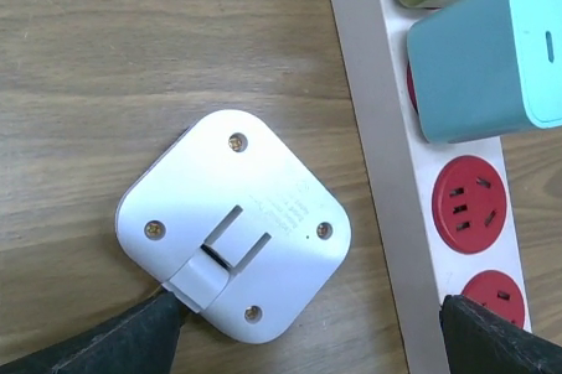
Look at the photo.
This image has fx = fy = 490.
If my eyes are on the white plug adapter near 227,221 and I'm where the camera is, should I glance left or right to spot the white power strip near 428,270?
=> right
One statement says the teal adapter near 496,68 is right of the image centre; another says it is left. Which should be accepted, the first or the second?
=> the first
To put the white power strip at the image centre by turning the camera, should the camera turn left or right?
=> right
Which half of the photo, right or left, would you crop off to get rid of the teal adapter near 496,68?
=> right
